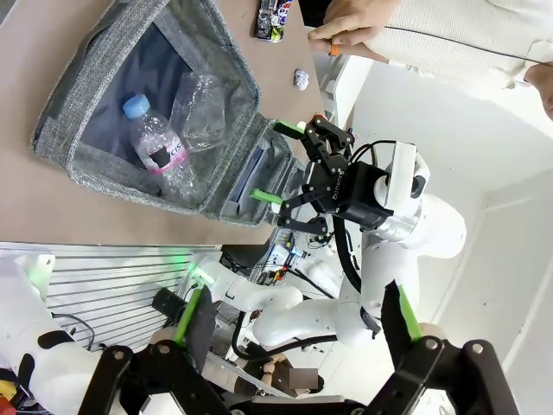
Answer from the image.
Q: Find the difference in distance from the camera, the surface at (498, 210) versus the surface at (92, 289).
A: 2.431 meters
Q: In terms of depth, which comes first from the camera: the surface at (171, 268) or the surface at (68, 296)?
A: The surface at (68, 296)
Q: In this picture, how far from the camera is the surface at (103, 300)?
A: 0.661 meters
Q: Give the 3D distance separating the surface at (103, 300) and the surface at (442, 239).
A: 0.737 meters
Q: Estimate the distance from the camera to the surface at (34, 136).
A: 0.235 meters
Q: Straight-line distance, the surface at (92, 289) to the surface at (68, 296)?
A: 0.073 meters
